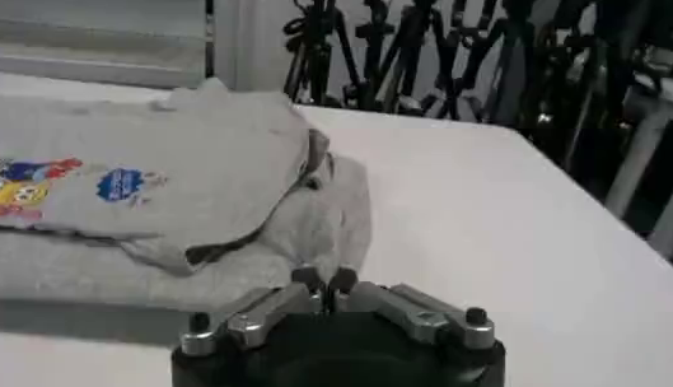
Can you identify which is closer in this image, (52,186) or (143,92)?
(52,186)

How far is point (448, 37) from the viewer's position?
1202mm

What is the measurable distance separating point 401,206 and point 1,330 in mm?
289

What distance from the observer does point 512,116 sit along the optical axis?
1163 millimetres

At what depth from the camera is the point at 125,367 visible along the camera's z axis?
0.196 metres

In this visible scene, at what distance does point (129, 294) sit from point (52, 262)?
5.3cm

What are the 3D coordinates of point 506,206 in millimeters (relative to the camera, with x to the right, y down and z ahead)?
(157, 12, 396)

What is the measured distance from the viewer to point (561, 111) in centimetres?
118.8

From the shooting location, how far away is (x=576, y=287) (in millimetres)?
302

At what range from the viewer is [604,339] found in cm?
25.9

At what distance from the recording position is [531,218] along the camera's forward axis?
0.384m

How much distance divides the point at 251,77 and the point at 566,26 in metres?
0.962

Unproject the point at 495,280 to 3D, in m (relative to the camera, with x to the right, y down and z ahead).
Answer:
(0.110, 0.060, 0.298)

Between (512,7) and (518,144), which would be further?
(512,7)

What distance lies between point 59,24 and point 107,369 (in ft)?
4.433

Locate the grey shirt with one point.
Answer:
(93,186)

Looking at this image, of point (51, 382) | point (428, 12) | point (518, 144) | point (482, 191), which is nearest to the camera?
point (51, 382)

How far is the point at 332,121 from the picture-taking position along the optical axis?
1.805 feet
